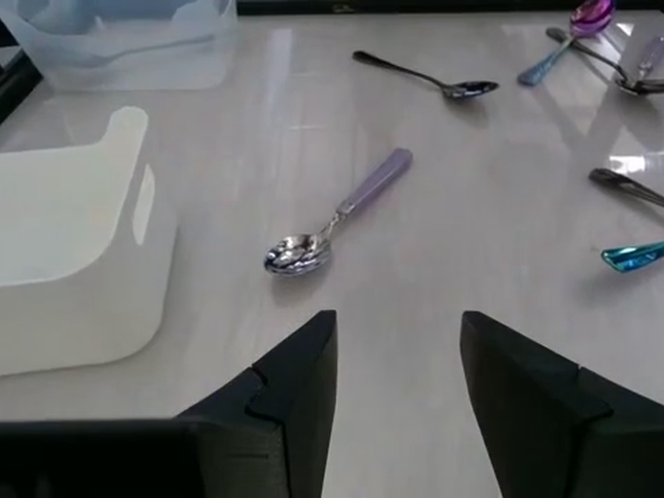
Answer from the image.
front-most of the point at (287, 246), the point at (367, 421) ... the point at (367, 421)
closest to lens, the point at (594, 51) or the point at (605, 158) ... the point at (605, 158)
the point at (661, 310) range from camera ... 26.1 cm
